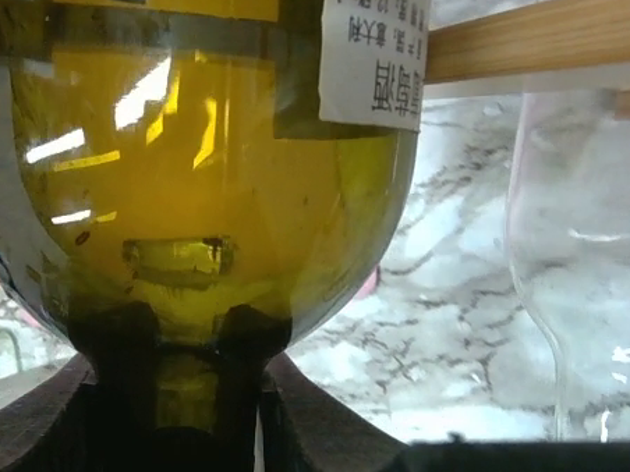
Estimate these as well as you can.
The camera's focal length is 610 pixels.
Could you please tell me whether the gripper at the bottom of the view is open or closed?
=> Partly open, around something
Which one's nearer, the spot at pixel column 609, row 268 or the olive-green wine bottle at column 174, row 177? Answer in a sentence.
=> The olive-green wine bottle at column 174, row 177 is the nearer one.
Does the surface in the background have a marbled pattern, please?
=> Yes, it does.
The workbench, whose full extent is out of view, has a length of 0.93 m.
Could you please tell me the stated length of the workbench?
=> The workbench is stated to be 0.93 m long.
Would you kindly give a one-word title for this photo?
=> Bottle
